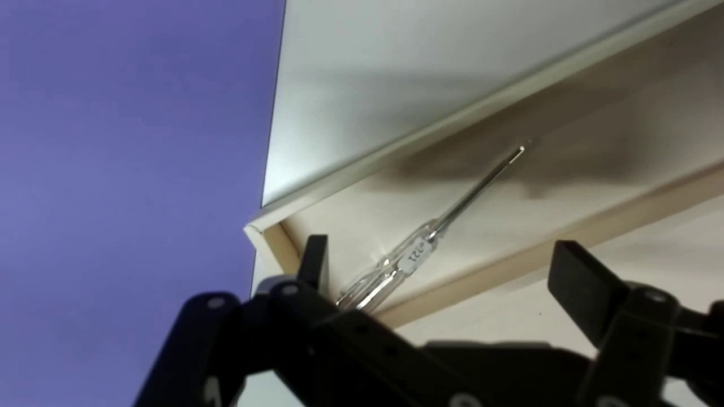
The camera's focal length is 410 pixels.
Estimate depth: the divider seen at column 481, row 280. Answer: Looks like 0.225 meters.
Estimate the distance between the camera and the point at column 142, row 372. Answer: I'd say 0.262 meters.
From this vantage point, how far off is the shaft seen at column 479, row 188? Answer: Approximately 0.217 meters.
What is the Euclidean distance between the divider seen at column 481, row 280 and the point at column 562, row 37? Answer: Straight line: 0.127 meters.
what depth is the point at column 79, row 111 at Answer: It's 0.213 meters away.
